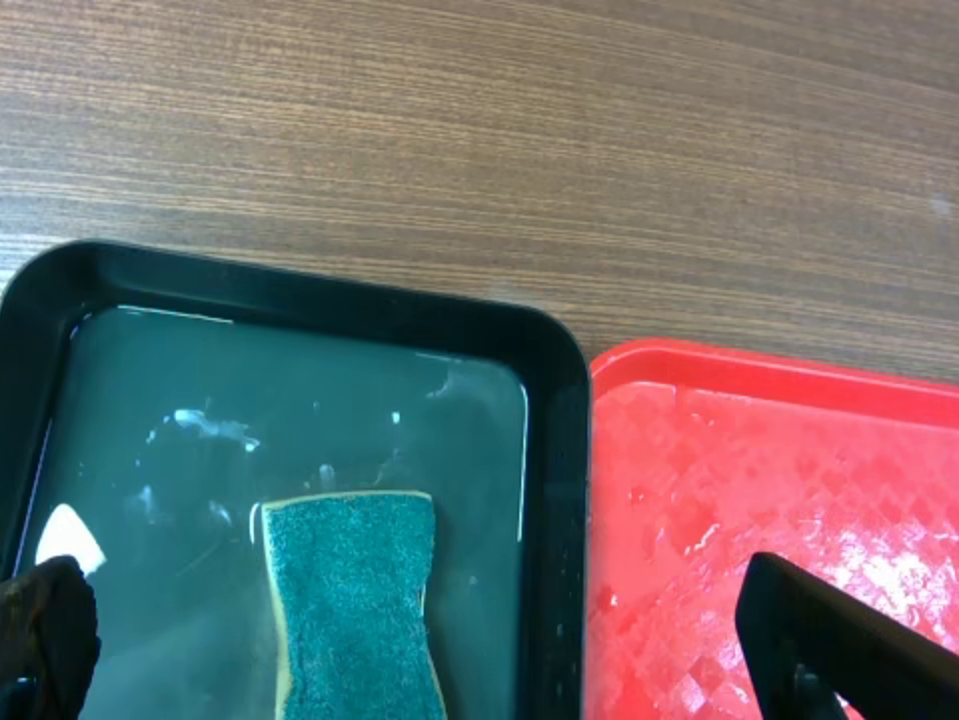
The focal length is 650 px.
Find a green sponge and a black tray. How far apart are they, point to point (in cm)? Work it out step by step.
Green sponge: at (350, 539), depth ≈ 20.1 cm
Black tray: at (92, 277), depth ≈ 21.4 cm
Offset in the image plane ≈ 12.0 cm
Depth offset = 21.4 - 20.1 = 1.3 cm
Distance = sqrt(offset in the image plane^2 + depth offset^2) = sqrt(12.0^2 + 1.3^2) = 12.1 cm
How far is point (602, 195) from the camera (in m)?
0.289
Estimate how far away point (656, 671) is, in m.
0.238
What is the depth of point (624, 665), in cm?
23.6
